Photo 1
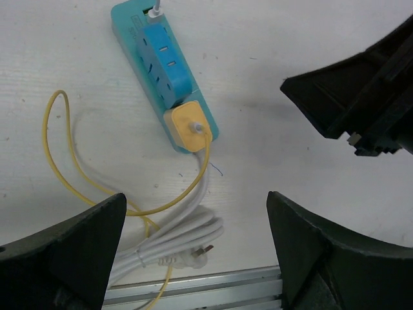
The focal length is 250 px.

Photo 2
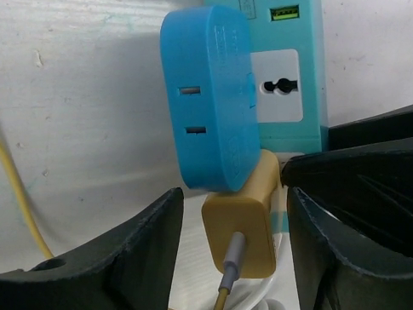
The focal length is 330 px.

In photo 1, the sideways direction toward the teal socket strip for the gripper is left.
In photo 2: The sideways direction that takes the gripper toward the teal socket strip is right.
